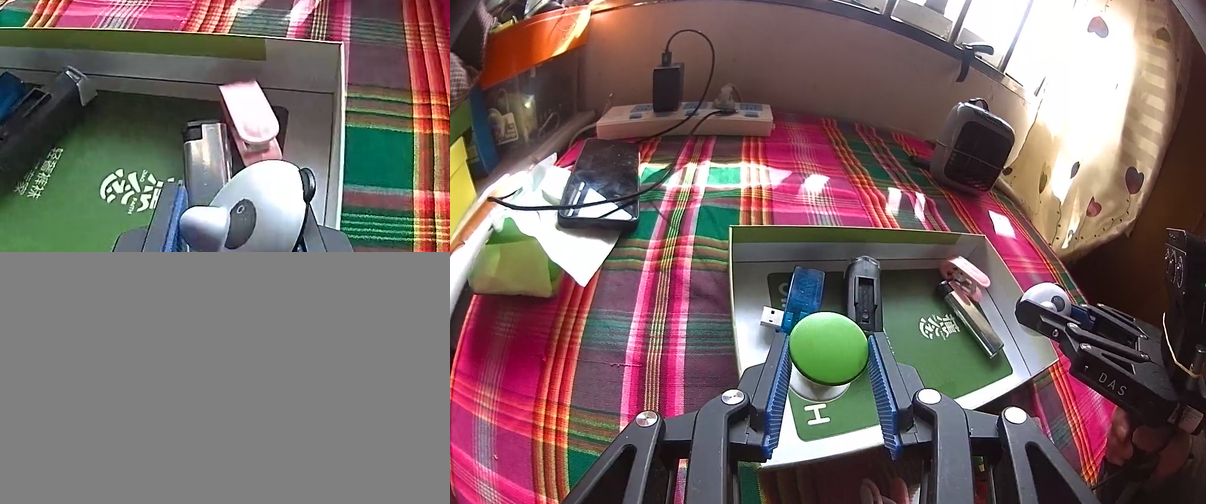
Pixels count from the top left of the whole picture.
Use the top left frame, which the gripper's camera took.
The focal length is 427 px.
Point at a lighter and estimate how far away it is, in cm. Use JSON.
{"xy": [205, 158], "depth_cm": 18.9}
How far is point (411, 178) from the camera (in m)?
0.18
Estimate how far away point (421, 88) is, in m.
0.22
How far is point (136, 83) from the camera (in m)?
0.24
